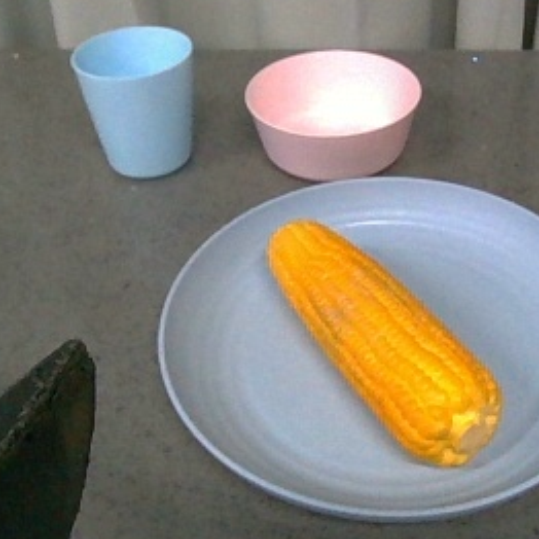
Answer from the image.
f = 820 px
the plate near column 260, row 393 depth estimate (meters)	0.394
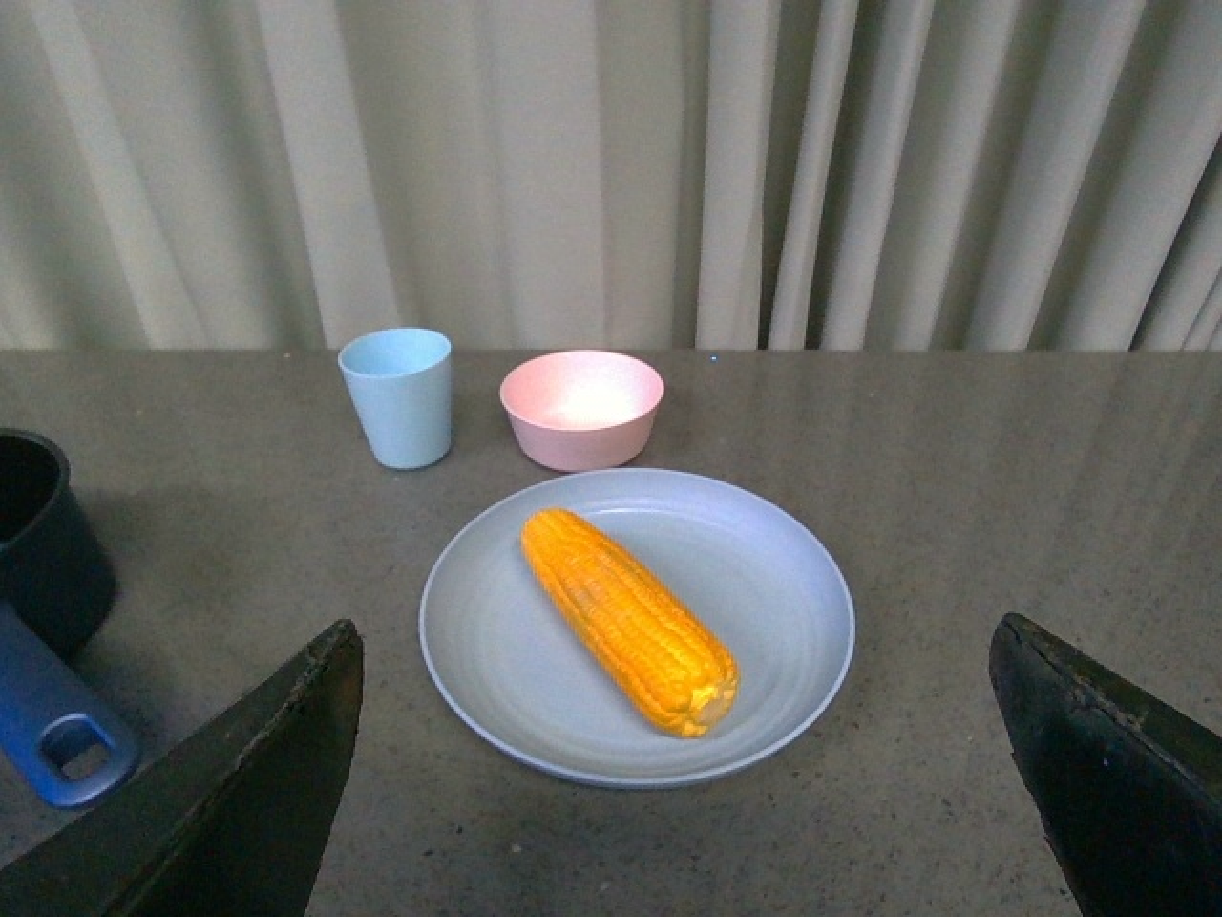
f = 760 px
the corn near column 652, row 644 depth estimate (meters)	0.352
